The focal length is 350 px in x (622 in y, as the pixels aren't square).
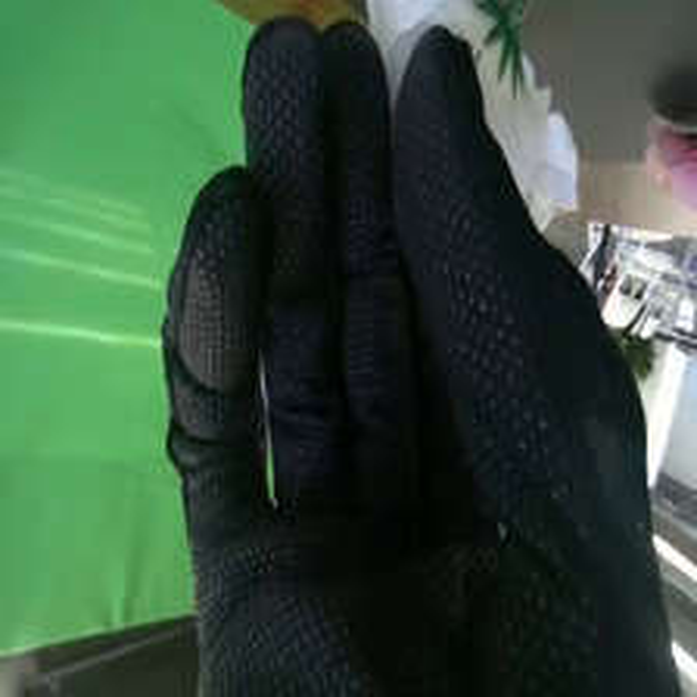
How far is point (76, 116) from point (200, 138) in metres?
0.306

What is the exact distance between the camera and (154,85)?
38.90 inches

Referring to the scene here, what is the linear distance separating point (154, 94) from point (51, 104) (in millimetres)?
237

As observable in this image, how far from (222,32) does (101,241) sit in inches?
19.21

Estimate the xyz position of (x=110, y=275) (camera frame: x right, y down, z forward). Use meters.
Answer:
(-0.701, -0.116, 1.012)

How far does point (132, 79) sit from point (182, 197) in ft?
0.691

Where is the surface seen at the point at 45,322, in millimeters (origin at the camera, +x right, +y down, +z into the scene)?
(-847, -37, 961)

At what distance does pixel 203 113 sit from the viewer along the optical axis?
1054 mm

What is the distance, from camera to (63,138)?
3.015 feet

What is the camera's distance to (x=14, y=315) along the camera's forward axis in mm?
932

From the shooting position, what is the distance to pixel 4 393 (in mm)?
947

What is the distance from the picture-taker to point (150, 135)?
1.004 meters

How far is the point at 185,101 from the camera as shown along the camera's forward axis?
102.7 cm

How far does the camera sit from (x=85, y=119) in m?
0.933

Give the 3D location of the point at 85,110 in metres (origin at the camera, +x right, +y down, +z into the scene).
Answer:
(-0.712, -0.355, 0.931)

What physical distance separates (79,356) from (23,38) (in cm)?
46.6

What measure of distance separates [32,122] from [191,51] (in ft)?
1.319

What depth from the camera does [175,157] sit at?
1.039m
